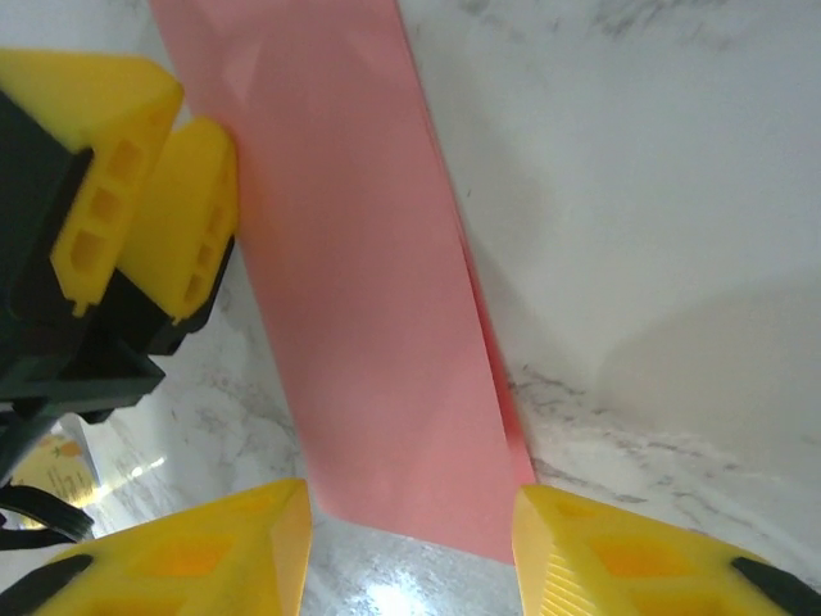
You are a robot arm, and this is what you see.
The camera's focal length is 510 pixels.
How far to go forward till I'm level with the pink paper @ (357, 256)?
7.0cm
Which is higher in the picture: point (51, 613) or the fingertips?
The fingertips
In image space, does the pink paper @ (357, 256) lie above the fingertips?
Yes
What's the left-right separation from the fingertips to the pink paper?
Left by 1.7cm
